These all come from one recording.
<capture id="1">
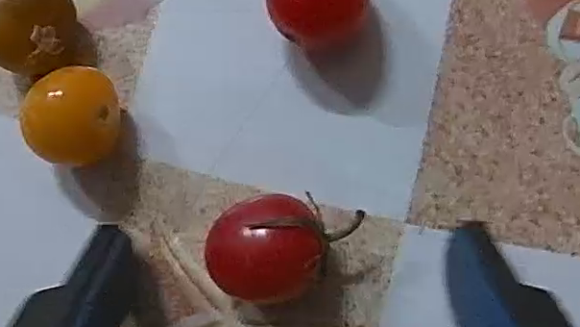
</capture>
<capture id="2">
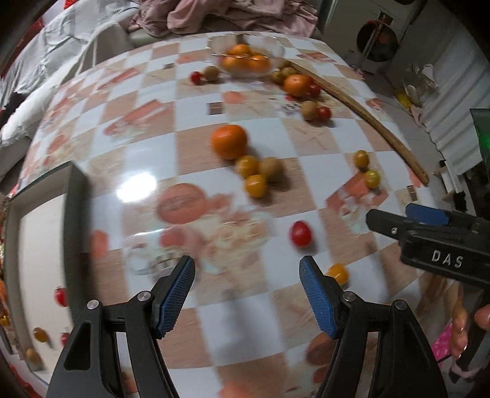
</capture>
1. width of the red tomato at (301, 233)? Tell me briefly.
To fit around the red tomato at (301, 233), the fingers should spread 0.7 in.
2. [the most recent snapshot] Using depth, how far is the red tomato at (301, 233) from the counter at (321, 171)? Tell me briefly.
The distance separating the red tomato at (301, 233) and the counter at (321, 171) is roughly 3.4 in.
